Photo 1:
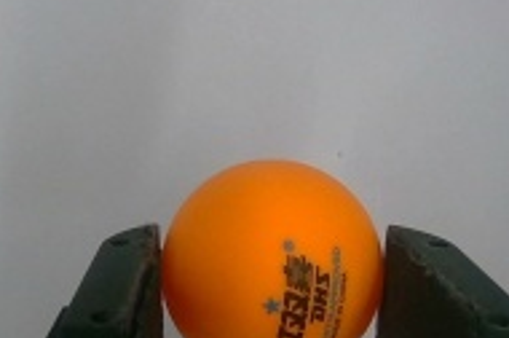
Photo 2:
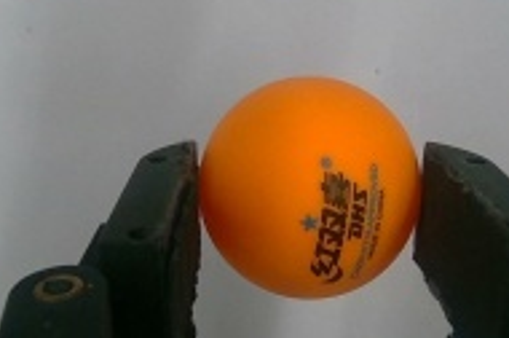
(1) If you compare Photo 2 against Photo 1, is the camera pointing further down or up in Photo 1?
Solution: Up
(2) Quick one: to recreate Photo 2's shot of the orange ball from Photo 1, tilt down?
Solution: Yes
